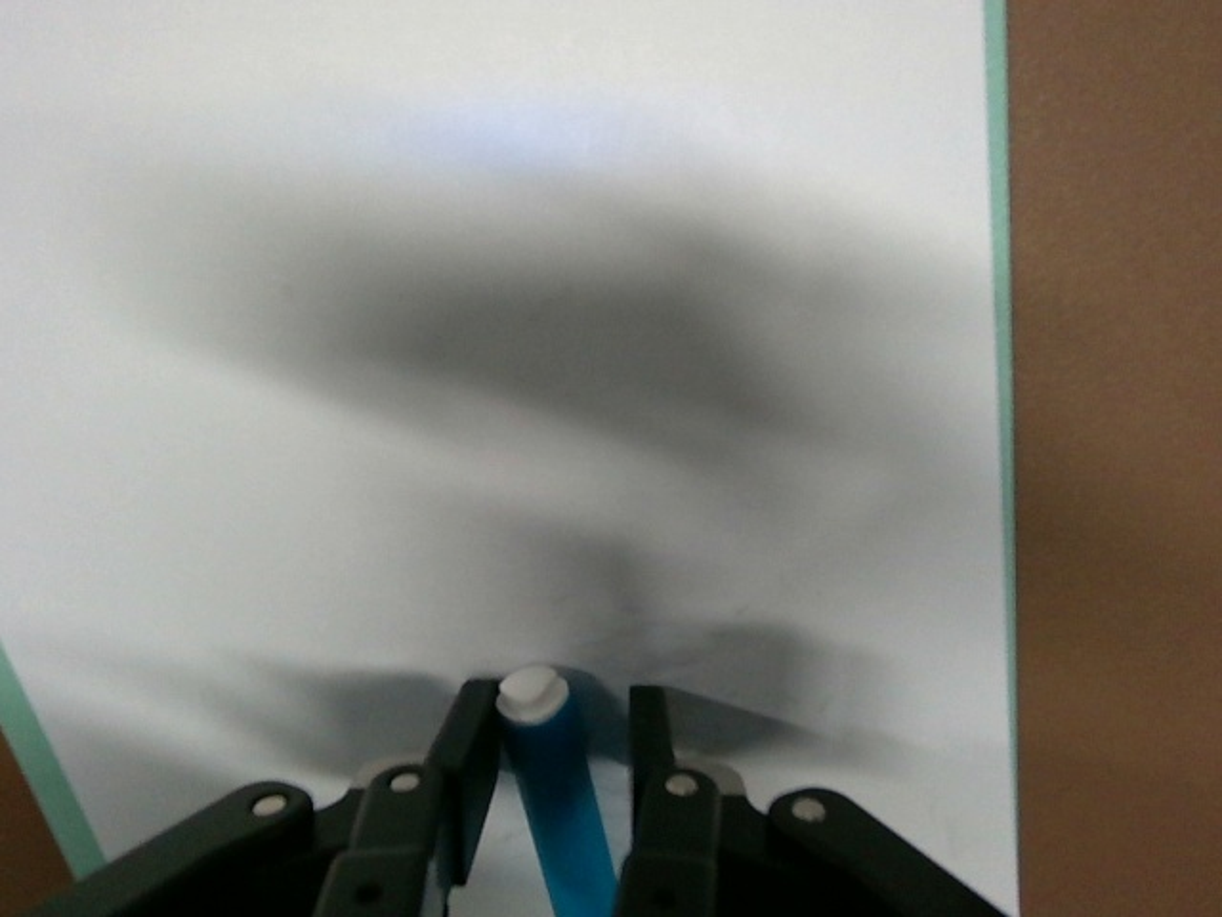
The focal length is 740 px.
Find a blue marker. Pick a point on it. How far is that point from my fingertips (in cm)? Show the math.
Where the fingertips would meet: pixel (567, 731), depth ≈ 16.4 cm
Blue marker: pixel (564, 801), depth ≈ 15.3 cm
Forward = object depth - fingertip depth = 15.3 - 16.4 = -1.1 cm
Right of the fingertips ≈ 0.0 cm
Down from the fingertips ≈ 1.1 cm
Straight-line distance = √(forward² + right² + down²) = √((-1.1)² + 0.0² + 1.1²) = 1.6 cm
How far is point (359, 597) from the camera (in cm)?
15.2
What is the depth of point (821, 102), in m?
0.123
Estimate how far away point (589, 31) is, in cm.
12.1
